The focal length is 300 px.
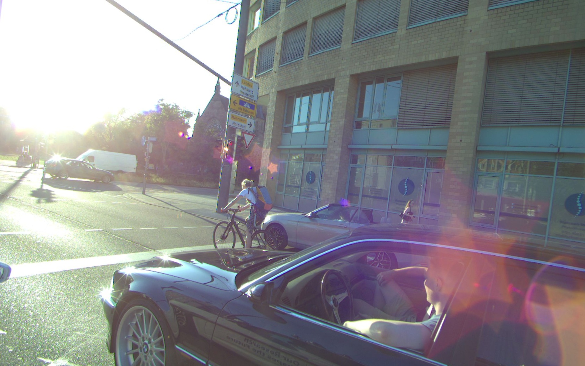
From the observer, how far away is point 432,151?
483 inches

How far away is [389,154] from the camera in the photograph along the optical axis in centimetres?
1342

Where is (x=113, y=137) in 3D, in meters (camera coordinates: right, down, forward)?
(-47.61, -13.65, 79.41)

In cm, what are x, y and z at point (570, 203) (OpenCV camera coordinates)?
(892, 38, 968)

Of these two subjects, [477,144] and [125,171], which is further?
[125,171]

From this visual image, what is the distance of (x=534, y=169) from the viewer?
1229cm

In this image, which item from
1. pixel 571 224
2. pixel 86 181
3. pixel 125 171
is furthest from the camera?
pixel 125 171

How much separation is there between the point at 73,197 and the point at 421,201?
48.4 feet

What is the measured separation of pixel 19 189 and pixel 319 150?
13.5 m

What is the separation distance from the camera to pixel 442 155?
39.4 feet

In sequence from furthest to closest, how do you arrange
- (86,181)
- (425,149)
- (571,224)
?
1. (86,181)
2. (425,149)
3. (571,224)

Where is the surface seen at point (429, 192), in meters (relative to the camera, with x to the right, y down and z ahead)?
(5.53, 0.04, 12.29)

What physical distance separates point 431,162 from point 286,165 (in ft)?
26.4

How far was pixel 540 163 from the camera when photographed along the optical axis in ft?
35.4

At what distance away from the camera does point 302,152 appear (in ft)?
56.6

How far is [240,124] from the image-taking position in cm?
1350

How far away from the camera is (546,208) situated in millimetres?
10043

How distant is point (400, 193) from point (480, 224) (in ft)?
10.3

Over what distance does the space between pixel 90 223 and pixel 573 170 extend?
16.4m

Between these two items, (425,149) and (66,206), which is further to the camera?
(425,149)

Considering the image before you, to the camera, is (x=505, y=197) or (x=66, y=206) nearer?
(x=66, y=206)

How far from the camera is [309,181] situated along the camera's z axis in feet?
54.6

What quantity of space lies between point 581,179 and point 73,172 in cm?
2691
